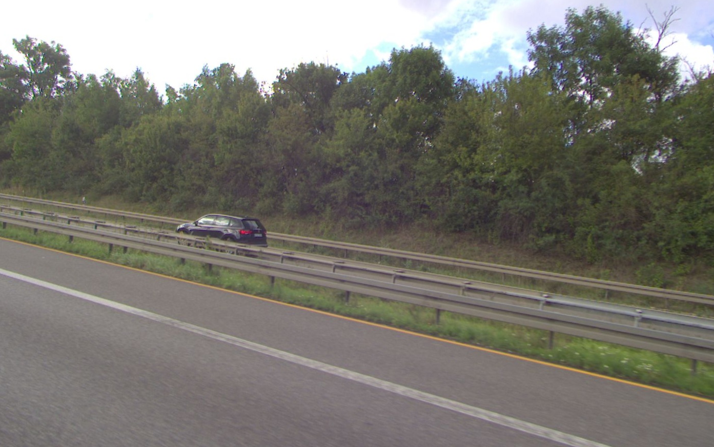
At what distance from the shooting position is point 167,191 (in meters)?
36.7

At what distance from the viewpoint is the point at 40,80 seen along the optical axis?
204 feet

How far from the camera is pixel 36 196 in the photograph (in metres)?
42.2

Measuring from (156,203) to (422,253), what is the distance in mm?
21730

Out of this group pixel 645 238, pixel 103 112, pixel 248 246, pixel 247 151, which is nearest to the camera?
pixel 248 246

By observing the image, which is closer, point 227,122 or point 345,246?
point 345,246

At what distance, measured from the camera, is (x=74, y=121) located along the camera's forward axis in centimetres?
4419

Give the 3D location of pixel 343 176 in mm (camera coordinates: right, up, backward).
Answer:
(-861, 2799, -31281)

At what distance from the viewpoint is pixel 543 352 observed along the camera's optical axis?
8415 mm

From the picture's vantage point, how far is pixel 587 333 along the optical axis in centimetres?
820

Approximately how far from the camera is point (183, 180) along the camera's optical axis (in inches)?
1420

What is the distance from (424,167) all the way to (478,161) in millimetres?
2860

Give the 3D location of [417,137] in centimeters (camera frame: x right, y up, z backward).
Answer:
(367, 500, -3122)

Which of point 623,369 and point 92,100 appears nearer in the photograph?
point 623,369

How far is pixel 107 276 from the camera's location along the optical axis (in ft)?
34.5

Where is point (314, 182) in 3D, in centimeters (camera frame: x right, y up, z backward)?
(-266, 245, -3135)

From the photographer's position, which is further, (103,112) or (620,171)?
(103,112)

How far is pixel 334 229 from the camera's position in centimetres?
2925

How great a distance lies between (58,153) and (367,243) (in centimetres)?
3188

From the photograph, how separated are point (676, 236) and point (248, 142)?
85.8 feet

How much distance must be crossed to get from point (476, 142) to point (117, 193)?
92.8 ft

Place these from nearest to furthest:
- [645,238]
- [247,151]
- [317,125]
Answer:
[645,238] → [247,151] → [317,125]

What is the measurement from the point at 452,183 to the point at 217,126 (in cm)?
2030
